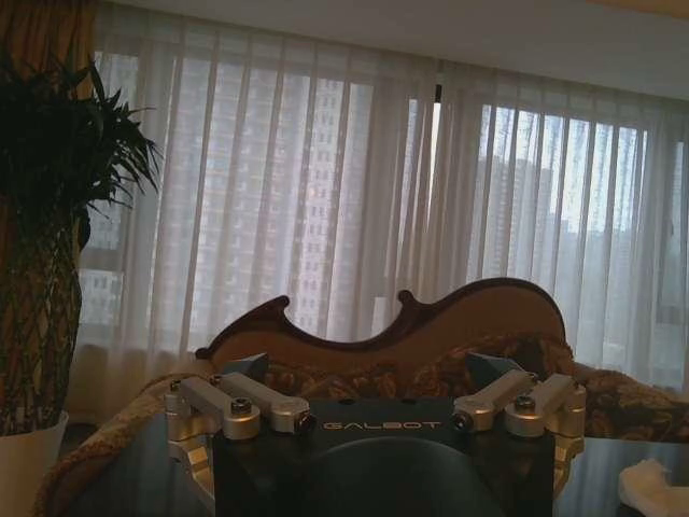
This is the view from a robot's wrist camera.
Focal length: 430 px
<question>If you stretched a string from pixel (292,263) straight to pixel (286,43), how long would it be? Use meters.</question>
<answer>Looks like 1.283 meters.</answer>
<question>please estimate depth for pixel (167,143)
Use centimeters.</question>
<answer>Depth: 237.9 centimeters.</answer>
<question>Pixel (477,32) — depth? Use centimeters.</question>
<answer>Close to 205.9 centimeters.</answer>
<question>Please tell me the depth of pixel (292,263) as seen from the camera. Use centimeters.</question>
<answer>Close to 246.3 centimeters.</answer>
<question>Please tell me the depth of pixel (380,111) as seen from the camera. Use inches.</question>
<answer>Its depth is about 100.0 inches.</answer>
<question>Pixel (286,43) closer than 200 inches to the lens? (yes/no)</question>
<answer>Yes</answer>
